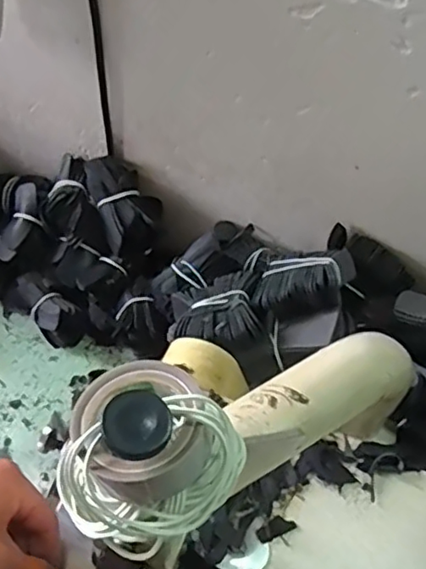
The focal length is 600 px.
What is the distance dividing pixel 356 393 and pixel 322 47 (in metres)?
0.24

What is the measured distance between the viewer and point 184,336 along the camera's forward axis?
47.1 cm

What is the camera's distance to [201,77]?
48.3cm

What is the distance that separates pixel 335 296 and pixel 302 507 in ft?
0.55

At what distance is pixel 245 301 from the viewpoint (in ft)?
1.59

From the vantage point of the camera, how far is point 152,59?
1.601 feet

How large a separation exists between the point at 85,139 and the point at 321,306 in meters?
0.28

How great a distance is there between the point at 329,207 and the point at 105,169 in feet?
0.69

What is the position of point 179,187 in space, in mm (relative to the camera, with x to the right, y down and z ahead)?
(-34, -90, 597)

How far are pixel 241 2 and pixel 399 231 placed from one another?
0.731 feet

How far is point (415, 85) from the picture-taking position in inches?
16.56

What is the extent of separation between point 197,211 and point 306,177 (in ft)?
0.43

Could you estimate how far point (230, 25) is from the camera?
1.451ft

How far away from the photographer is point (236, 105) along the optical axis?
0.49 meters

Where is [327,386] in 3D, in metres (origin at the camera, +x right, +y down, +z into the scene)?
(0.060, 0.055, 0.314)

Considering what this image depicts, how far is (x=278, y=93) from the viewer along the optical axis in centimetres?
47.0

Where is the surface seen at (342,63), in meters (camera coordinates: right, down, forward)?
(0.086, -0.145, 0.429)

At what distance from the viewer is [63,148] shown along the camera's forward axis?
2.015 ft
